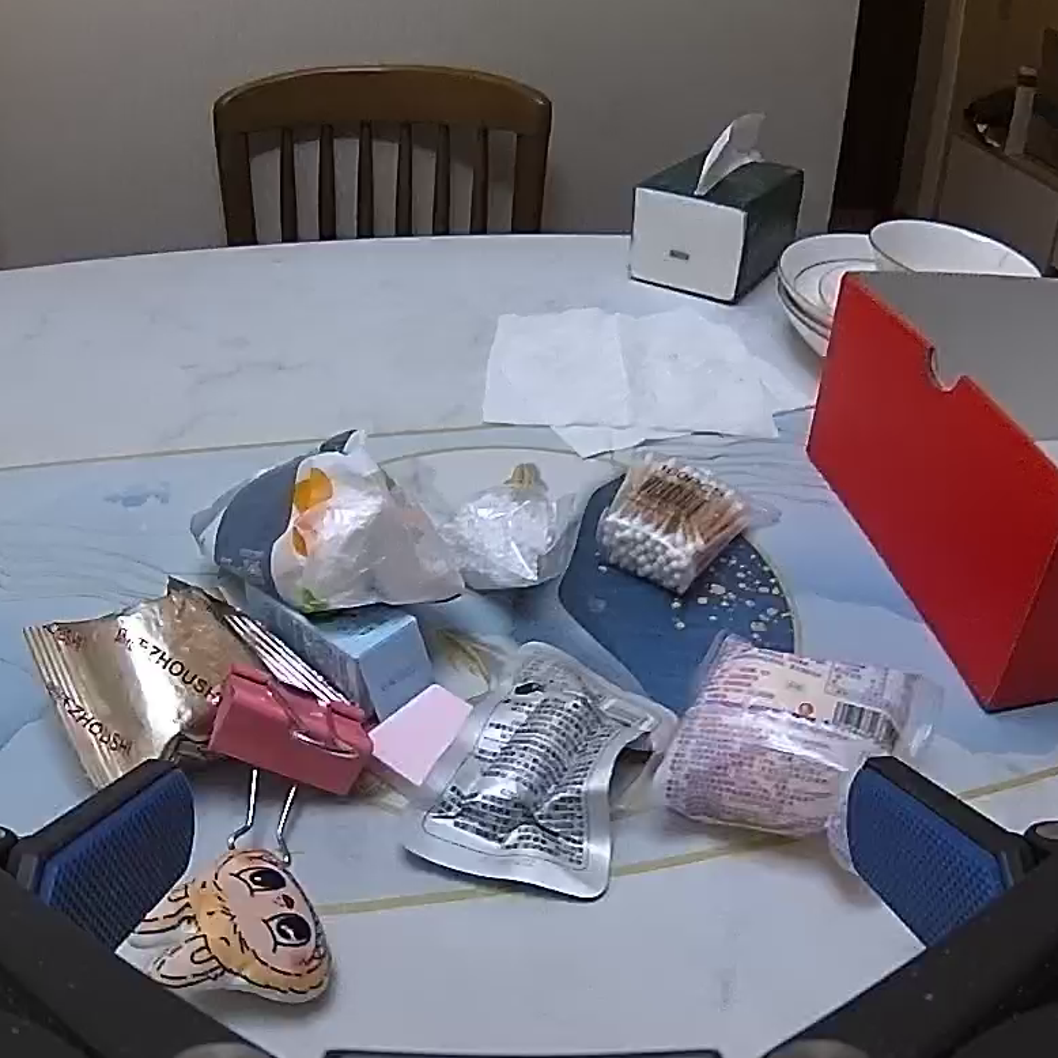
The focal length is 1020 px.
**Question:** Which direction, left or right from the camera's perspective, does the pink patterned pack near x=770, y=741 travel if someone pushes it directly toward the pink binder clip?
[a] right [b] left
**Answer:** b

**Question:** If pixels are streamed from the bottom row upward, does the gold wrapper arrive before the cartoon keychain?
[a] no [b] yes
**Answer:** a

**Question:** Going by the picture, should the cartoon keychain be shifted left or right to make it more off-centre?
[a] left [b] right
**Answer:** a

**Question:** Which border of the image, right or left, is nearer to the pink patterned pack near x=770, y=741?
[a] left [b] right
**Answer:** b

**Question:** Does a band rising from the image's bottom edge touch the gold wrapper before it touches the cartoon keychain?
[a] no [b] yes
**Answer:** a

**Question:** Which way should the pink binder clip be pushed to move it toward the nearest side edge of the photo, right or left?
[a] left [b] right
**Answer:** a

